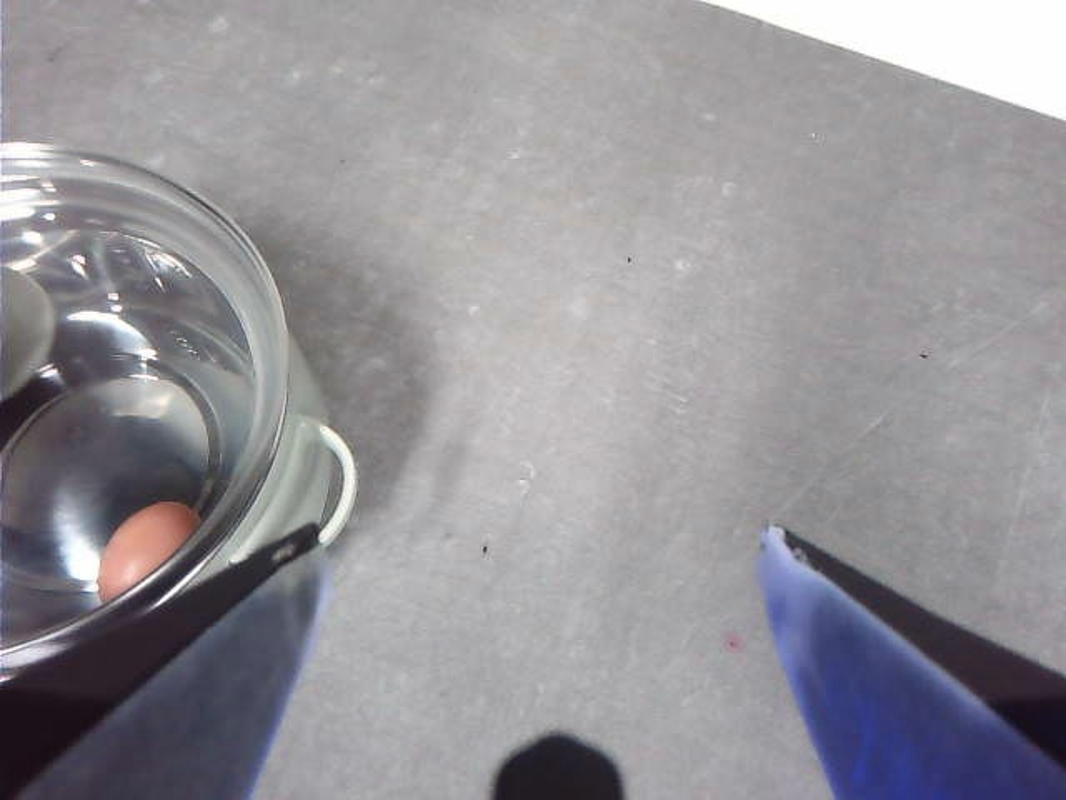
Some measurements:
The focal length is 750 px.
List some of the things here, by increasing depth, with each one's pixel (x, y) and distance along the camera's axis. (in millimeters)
1. brown egg: [149, 537], 366 mm
2. metal pot: [147, 352], 442 mm

